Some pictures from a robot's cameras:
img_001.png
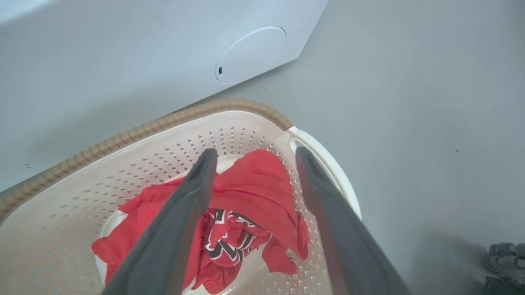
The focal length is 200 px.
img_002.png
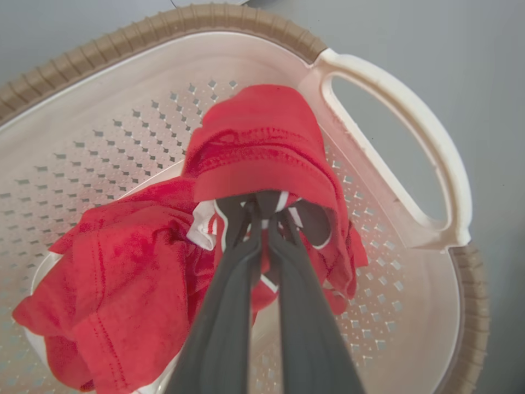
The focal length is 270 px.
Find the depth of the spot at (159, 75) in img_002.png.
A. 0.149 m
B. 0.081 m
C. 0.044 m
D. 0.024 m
A. 0.149 m
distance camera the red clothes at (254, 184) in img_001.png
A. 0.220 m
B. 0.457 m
A. 0.220 m
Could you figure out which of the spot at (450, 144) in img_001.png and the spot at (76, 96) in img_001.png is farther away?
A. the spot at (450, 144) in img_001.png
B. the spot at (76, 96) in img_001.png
A. the spot at (450, 144) in img_001.png
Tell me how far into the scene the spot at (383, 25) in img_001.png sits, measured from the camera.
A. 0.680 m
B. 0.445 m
B. 0.445 m
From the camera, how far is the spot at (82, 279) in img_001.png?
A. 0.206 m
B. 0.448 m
A. 0.206 m
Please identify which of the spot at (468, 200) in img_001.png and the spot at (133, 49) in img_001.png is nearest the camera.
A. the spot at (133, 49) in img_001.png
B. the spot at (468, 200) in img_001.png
A. the spot at (133, 49) in img_001.png
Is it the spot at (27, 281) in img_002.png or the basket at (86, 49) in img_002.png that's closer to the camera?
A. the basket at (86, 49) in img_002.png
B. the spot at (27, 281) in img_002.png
A. the basket at (86, 49) in img_002.png
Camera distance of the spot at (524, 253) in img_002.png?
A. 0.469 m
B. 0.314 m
B. 0.314 m
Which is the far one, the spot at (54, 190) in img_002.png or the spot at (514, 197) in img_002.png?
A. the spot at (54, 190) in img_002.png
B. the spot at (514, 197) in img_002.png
B. the spot at (514, 197) in img_002.png
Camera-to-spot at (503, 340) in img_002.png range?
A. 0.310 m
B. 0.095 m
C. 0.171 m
A. 0.310 m
